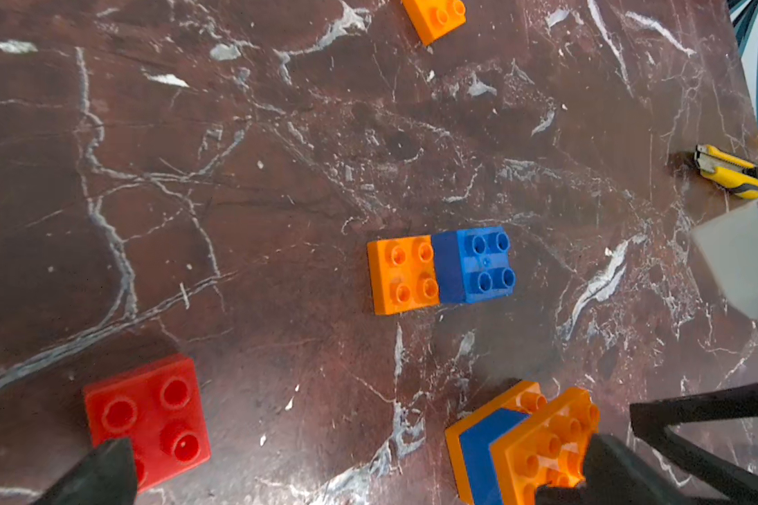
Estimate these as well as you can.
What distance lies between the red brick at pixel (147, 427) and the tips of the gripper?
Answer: 3.3 inches.
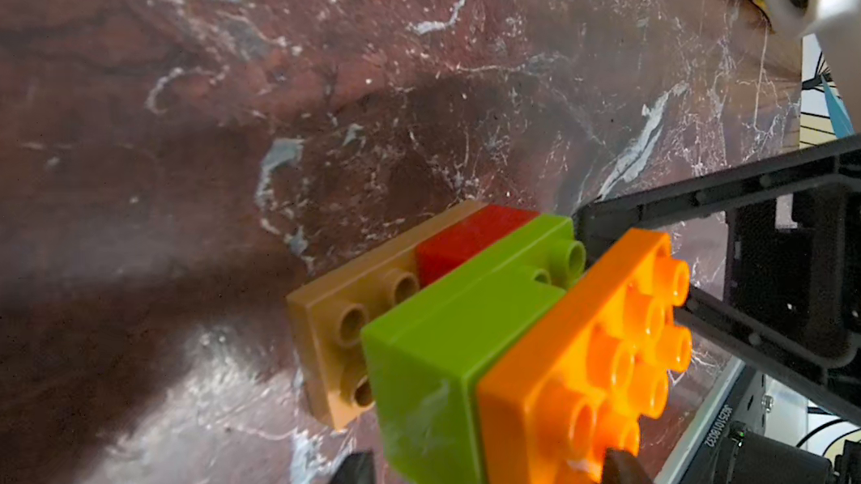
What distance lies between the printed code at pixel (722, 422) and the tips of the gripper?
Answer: 13.8 inches.
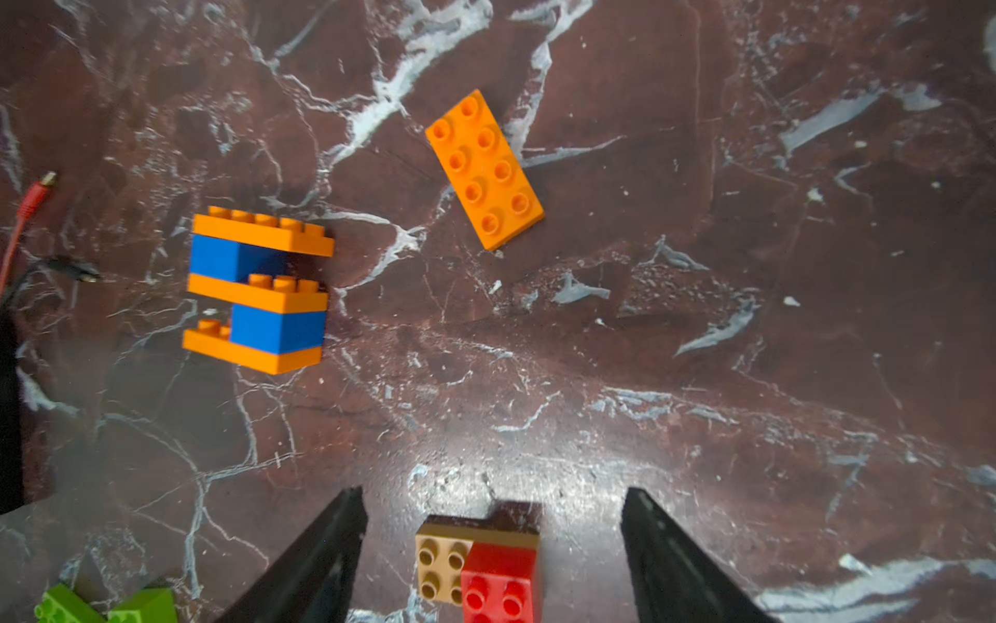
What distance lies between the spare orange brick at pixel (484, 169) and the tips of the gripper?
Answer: 5.2 inches.
